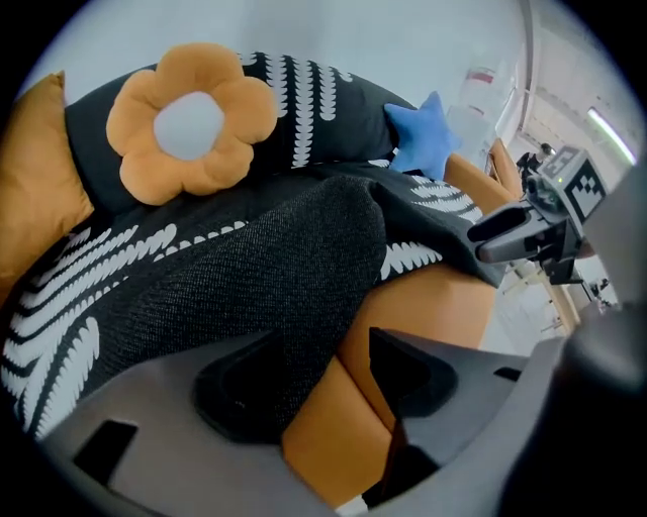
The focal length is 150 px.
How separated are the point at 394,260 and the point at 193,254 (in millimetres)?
229

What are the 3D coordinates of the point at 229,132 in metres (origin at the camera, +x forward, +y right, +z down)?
(0.191, -0.166, -0.219)

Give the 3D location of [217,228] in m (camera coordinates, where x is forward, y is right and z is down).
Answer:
(0.171, -0.140, -0.040)

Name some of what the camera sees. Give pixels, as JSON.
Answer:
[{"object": "orange pillow", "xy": [35, 182]}, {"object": "orange flower cushion", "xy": [192, 121]}]

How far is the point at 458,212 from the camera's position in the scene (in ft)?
1.22

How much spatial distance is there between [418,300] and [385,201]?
135mm

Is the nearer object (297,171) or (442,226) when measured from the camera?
(442,226)

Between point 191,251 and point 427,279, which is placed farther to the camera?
point 427,279

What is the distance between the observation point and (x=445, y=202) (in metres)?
0.38

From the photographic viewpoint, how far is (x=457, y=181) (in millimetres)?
487

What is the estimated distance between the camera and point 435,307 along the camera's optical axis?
15.8 cm

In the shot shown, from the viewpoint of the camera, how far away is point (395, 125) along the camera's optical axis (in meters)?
0.40

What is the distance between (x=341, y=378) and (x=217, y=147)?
366 mm

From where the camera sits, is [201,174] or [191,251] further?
[201,174]

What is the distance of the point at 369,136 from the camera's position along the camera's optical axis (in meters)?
0.40

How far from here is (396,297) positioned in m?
0.16

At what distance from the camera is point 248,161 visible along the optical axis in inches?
9.68

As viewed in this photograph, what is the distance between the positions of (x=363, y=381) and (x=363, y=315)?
0.202 feet
